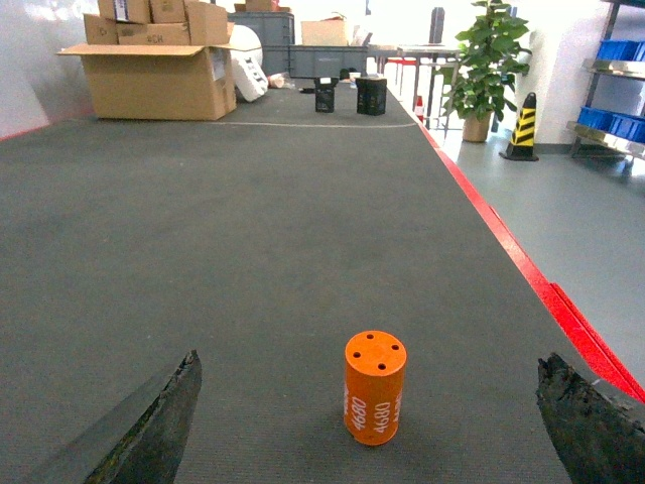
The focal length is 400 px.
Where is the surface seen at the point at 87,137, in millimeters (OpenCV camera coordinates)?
(-726, -342, 1208)

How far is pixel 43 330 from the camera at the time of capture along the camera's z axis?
424 mm

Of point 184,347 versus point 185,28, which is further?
point 185,28

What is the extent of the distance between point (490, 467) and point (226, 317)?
290mm

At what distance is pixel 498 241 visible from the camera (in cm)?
61.5

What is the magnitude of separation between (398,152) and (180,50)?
0.789 meters

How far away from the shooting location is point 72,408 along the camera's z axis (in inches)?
13.14

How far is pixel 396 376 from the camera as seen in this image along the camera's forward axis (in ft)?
0.903

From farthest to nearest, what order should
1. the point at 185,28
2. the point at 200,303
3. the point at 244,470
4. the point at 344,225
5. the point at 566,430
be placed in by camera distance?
1. the point at 185,28
2. the point at 344,225
3. the point at 200,303
4. the point at 244,470
5. the point at 566,430

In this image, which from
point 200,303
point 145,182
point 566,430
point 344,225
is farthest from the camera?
point 145,182

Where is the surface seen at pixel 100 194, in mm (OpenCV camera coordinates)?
(-450, -112, 792)

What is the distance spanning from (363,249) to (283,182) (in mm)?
344

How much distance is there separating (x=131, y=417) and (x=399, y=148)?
110.0 cm

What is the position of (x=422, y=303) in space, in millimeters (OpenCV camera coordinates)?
(110, 61, 469)

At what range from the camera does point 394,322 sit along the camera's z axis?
438 millimetres

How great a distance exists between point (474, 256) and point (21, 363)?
1.786ft

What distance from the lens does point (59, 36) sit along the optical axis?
1.434 meters

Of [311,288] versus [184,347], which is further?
[311,288]

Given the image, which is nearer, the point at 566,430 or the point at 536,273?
the point at 566,430

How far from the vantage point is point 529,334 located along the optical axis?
419 millimetres

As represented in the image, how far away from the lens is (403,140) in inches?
46.62

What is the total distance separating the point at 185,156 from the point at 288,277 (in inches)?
25.71

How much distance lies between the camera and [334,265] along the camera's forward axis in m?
0.548
